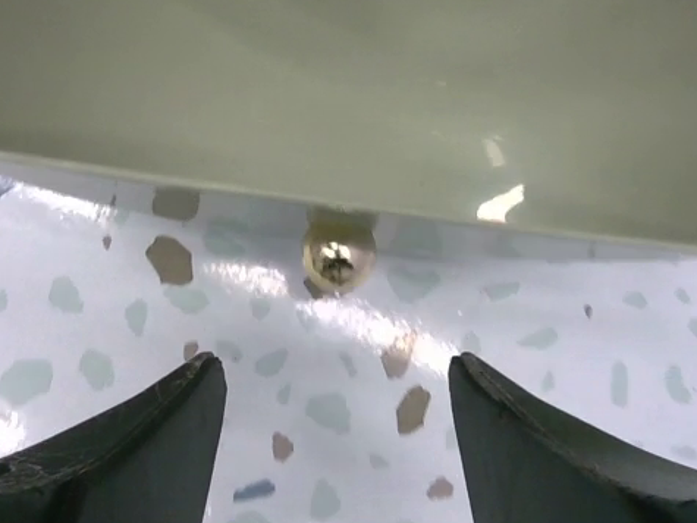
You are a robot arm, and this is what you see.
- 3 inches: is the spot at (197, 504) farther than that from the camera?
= yes
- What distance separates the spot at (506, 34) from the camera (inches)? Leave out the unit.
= 9.1
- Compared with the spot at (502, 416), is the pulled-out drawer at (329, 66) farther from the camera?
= yes
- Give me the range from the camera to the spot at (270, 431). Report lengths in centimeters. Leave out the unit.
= 22.2
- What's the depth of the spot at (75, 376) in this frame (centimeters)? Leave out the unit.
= 21.4
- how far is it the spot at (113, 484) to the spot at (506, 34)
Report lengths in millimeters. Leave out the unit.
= 218
